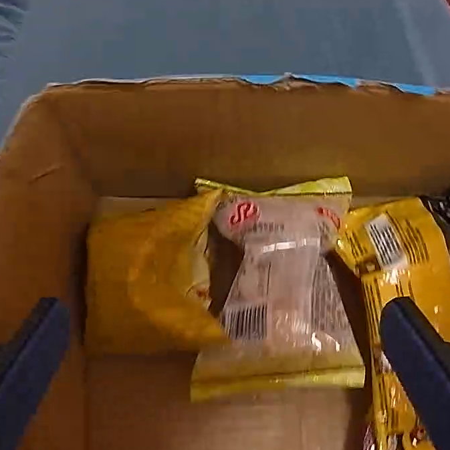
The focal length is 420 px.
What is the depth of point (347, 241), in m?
0.200
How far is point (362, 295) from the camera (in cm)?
18.8
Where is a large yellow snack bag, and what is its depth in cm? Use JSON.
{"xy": [147, 262], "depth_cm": 17.1}
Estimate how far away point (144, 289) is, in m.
0.166
